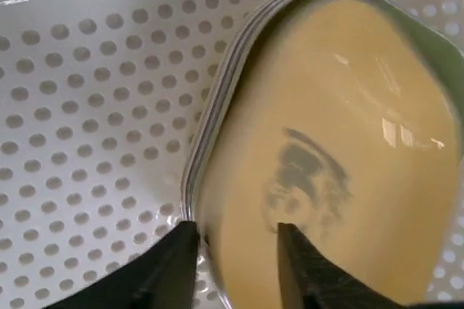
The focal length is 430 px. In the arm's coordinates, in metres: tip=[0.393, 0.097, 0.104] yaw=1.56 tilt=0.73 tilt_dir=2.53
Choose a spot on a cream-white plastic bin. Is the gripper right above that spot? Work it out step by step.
Cream-white plastic bin: pixel (30, 132)
Spot straight below the gripper: (211, 208)
Offset right in the image ≈ -0.060 m
Offset up in the image ≈ 0.024 m
Image right, in the arm's axes = (cos(yaw), sin(yaw)) = (cos(1.56), sin(1.56)) = (0.011, 1.000)
Image up, in the arm's axes = (-sin(yaw), cos(yaw)) = (-1.000, 0.011)
Move = offset right × image right + offset up × image up = -0.060 × (0.011, 1.000) + 0.024 × (-1.000, 0.011) = (-0.025, -0.060) m
Target = tip + move = (0.393, 0.097) + (-0.025, -0.060) = (0.368, 0.037) m
Distance to move = √((-0.025)² + (-0.060)²) = 0.065 m
Lined up (within 0.02 m)? 0.065 ≥ 0.02, so no
